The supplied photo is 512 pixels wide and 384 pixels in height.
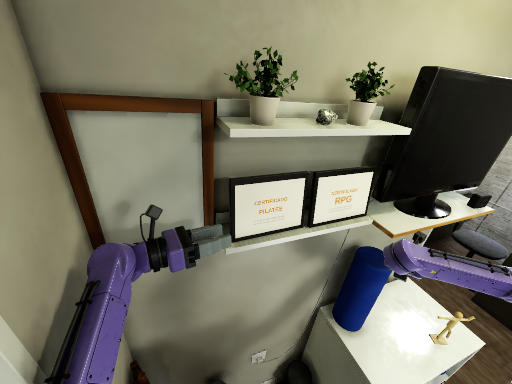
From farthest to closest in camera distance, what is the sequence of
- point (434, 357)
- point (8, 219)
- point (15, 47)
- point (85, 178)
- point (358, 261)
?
point (434, 357), point (358, 261), point (85, 178), point (15, 47), point (8, 219)

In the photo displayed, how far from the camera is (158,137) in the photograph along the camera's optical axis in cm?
50.1

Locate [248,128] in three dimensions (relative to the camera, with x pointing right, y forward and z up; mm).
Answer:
(-15, 449, 128)

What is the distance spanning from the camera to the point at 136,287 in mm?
691

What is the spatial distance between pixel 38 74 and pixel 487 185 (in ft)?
13.47

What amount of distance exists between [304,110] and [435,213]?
0.68 metres

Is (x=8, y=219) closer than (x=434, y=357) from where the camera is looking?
Yes

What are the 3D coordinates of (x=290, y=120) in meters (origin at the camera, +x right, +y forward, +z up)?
(0.088, 0.566, 0.181)

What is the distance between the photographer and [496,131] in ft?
2.65

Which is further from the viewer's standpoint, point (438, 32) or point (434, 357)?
point (434, 357)

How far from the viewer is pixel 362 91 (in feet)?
1.85

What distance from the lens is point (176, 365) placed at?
0.98 metres

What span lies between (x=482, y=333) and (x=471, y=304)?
1.060 ft

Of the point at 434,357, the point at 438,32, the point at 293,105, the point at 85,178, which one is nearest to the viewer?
the point at 85,178

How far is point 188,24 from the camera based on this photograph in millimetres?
432

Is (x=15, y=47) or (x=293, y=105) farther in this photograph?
(x=293, y=105)

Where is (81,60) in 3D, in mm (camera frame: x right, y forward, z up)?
(-313, 400, 236)

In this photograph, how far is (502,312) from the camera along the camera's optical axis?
2043mm

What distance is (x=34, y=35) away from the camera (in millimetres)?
365

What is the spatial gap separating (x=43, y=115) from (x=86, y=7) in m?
0.20

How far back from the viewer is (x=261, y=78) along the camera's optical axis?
17.76 inches

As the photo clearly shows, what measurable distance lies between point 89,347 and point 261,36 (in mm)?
627

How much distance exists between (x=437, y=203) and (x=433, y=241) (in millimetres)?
2618
